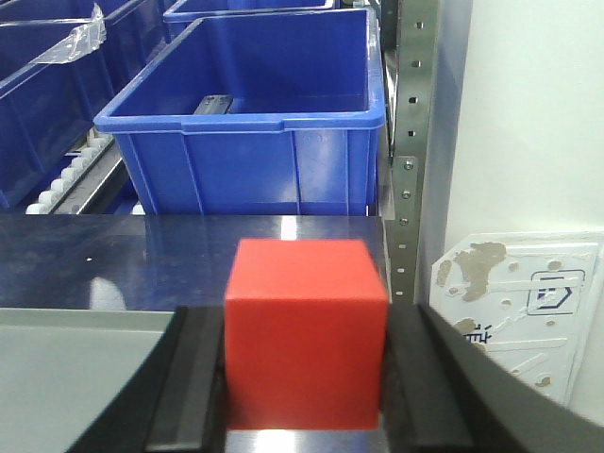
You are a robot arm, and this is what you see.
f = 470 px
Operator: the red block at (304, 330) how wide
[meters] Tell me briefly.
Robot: The estimated width of the red block at (304, 330) is 0.032 meters.
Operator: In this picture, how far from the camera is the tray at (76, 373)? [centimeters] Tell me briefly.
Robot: From the lens, the tray at (76, 373) is about 38.2 centimeters away.
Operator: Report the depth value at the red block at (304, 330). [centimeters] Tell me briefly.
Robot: From where the picture was taken, the red block at (304, 330) is about 9.4 centimeters away.
